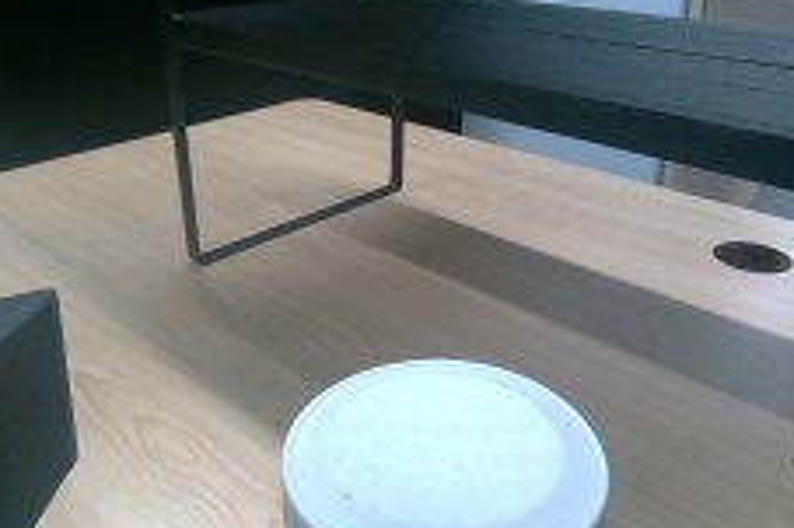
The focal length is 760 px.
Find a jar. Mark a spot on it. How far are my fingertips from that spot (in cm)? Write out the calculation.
Where the fingertips would meet: at (429, 306), depth ≈ 11.2 cm
Jar: at (442, 515), depth ≈ 11.9 cm
Ahead = object depth − fingertip depth = 11.9 − 11.2 = 0.7 cm
Right of the fingertips ≈ 0.3 cm
Down from the fingertips ≈ 3.3 cm
Straight-line distance = √(ahead² + right² + down²) = √(0.7² + 0.3² + 3.3²) = 3.4 cm
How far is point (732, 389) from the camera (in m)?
0.417
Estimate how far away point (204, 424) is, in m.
0.389
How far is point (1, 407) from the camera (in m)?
0.075
